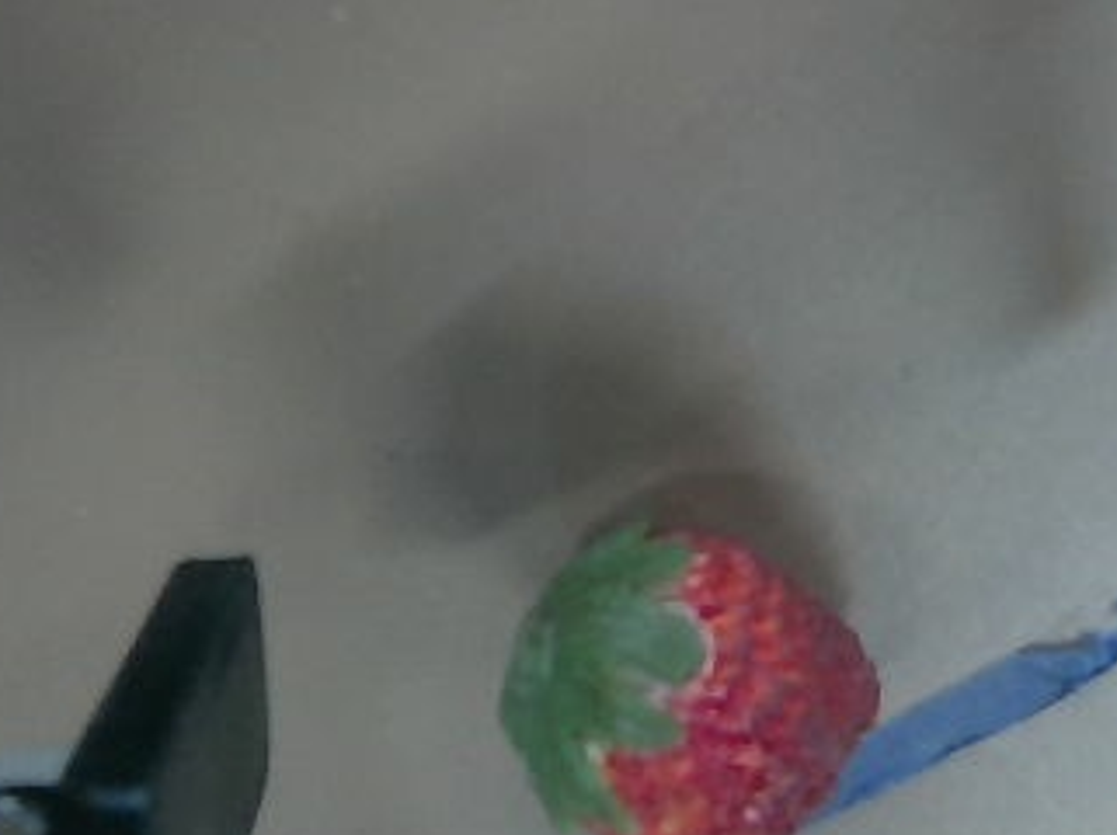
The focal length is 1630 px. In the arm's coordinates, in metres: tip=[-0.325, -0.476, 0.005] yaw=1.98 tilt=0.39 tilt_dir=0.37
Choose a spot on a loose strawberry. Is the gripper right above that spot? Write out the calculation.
Loose strawberry: at (690, 701)
Going straight down, the gripper lands at: (705, 606)
Offset right in the image ≈ -0.001 m
Offset up in the image ≈ 0.003 m
Image right, in the arm's axes = (cos(yaw), sin(yaw)) = (cos(1.98), sin(1.98)) = (-0.398, 0.917)
Image up, in the arm's axes = (-sin(yaw), cos(yaw)) = (-0.917, -0.398)
Move = offset right × image right + offset up × image up = -0.001 × (-0.398, 0.917) + 0.003 × (-0.917, -0.398) = (-0.002, -0.002) m
Goal = tip + move = (-0.325, -0.476) + (-0.002, -0.002) = (-0.327, -0.478) m
Length of the move = √((-0.002)² + (-0.002)²) = 0.003 m
Lined up (within 0.02 m)? 0.003 < 0.02, so yes
